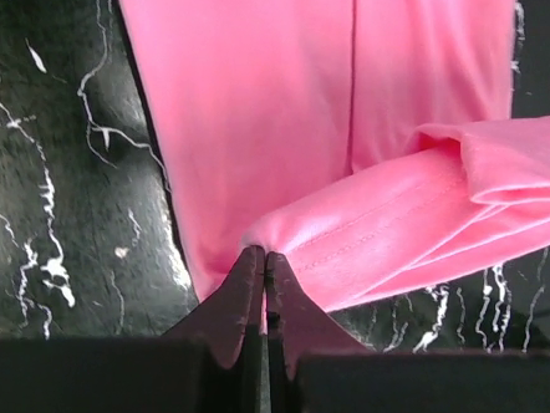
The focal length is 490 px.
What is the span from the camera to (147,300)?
0.25m

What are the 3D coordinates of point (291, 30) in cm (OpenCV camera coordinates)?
(0.8, -8.5, 23.3)

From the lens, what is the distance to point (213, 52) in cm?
22.3

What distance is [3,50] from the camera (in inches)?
7.67

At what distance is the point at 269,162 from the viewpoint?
24.8cm

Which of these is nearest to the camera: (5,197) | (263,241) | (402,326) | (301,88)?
(263,241)

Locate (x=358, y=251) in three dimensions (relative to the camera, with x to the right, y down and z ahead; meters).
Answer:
(0.027, 0.015, 0.158)

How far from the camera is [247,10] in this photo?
0.22 m

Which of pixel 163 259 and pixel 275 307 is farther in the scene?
pixel 163 259

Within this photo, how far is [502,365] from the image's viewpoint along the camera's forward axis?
34mm

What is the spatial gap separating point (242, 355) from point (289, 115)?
0.612ft

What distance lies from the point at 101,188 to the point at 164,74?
6.1 cm

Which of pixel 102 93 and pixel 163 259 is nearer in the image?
pixel 102 93

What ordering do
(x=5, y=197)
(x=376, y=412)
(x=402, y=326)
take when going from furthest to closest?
(x=402, y=326) > (x=5, y=197) > (x=376, y=412)

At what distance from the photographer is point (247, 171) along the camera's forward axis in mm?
246

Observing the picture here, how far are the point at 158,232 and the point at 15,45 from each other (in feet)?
0.34

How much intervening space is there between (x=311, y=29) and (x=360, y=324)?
183mm

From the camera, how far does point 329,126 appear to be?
0.832 ft

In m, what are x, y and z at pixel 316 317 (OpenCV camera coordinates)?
(0.008, 0.021, 0.091)

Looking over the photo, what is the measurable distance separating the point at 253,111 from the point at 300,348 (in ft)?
0.58

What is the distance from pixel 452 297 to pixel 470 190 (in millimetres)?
196

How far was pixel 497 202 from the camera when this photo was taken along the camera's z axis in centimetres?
16.7

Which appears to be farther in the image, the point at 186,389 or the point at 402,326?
the point at 402,326
